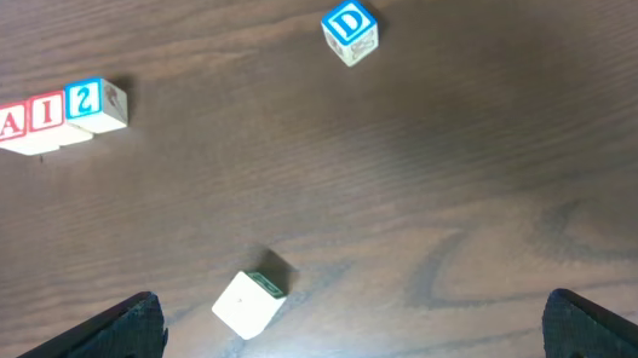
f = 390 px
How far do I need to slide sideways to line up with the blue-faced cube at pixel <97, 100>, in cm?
Around 18.5 centimeters to the left.
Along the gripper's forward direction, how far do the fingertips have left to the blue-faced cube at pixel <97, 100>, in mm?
Something like 211 millimeters.
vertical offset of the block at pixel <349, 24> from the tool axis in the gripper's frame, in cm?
Move the gripper 5.5 centimeters up.
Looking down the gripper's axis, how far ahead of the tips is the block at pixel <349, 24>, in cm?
About 22.4 centimeters along the axis.
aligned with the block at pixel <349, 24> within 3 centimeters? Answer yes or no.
No
